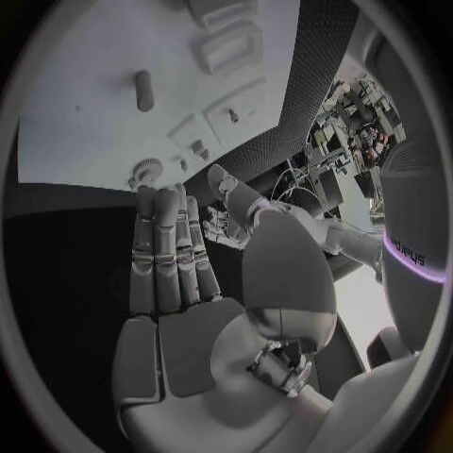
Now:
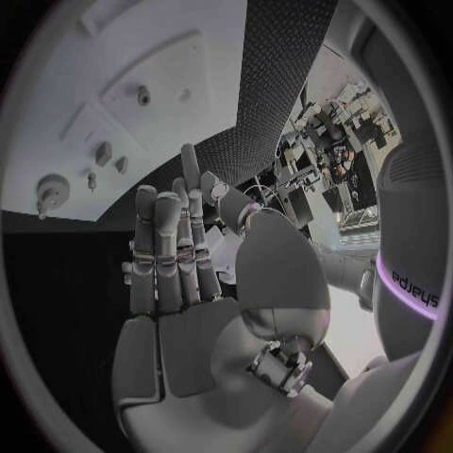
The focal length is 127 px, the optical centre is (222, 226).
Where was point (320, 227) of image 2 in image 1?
[351, 211]
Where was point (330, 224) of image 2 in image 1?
[362, 209]
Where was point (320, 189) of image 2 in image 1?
[352, 171]
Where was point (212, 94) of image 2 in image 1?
[266, 110]
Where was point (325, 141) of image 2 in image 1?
[356, 121]
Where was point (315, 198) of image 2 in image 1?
[347, 181]
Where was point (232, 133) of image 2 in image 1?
[275, 130]
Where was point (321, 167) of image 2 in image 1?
[353, 149]
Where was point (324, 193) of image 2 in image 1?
[356, 177]
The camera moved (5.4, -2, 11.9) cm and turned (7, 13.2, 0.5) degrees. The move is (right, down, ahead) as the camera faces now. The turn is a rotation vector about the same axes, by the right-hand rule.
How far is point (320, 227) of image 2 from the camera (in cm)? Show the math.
In image 1: (351, 211)
Lens distortion: too large to triangulate
Depth ≈ 287.1 cm
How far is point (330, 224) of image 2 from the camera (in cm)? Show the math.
In image 1: (362, 209)
Lens distortion: too large to triangulate
Depth ≈ 270.0 cm
